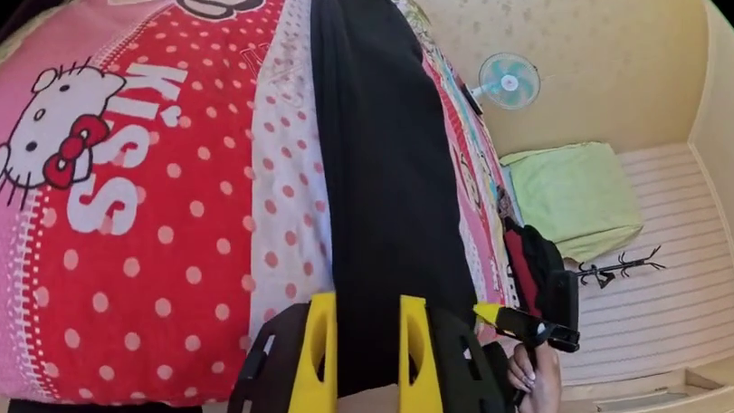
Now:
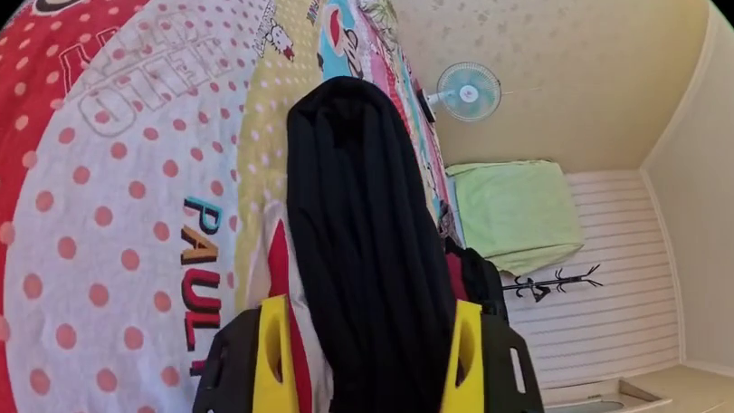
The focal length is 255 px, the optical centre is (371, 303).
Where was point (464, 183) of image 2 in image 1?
[519, 171]
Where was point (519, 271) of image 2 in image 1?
[583, 257]
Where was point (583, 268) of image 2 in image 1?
[645, 251]
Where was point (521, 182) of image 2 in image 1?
[575, 166]
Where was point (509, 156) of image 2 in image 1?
[560, 141]
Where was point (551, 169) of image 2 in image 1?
[602, 151]
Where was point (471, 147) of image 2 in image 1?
[522, 135]
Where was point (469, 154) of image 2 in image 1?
[520, 143]
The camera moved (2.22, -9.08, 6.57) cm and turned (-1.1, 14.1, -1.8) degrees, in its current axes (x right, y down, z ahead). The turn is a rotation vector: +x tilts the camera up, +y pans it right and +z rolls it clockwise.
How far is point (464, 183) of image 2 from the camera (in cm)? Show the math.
In image 1: (519, 171)
Lens distortion: too large to triangulate
Estimated depth ≈ 201.4 cm
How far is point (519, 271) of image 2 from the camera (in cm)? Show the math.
In image 1: (583, 257)
Lens distortion: too large to triangulate
Estimated depth ≈ 200.2 cm
